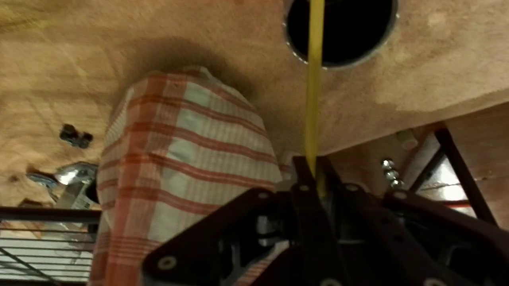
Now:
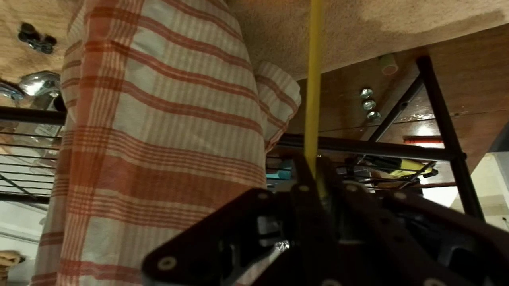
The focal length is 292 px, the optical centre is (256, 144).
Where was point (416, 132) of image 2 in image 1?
[444, 197]
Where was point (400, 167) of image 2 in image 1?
hidden
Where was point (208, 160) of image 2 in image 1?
hidden
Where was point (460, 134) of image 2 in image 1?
[490, 197]
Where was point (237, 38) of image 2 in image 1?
[261, 134]
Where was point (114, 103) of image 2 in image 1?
[151, 213]
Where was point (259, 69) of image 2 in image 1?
[282, 158]
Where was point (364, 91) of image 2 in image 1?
[385, 162]
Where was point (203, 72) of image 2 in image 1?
[231, 171]
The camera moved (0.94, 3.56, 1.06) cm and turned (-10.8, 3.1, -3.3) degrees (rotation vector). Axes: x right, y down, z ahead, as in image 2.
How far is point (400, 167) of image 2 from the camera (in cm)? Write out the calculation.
In image 1: hidden, so can't triangulate
Depth: about 60.9 cm
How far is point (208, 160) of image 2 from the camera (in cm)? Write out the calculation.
In image 1: hidden, so can't triangulate
Depth: about 23.3 cm
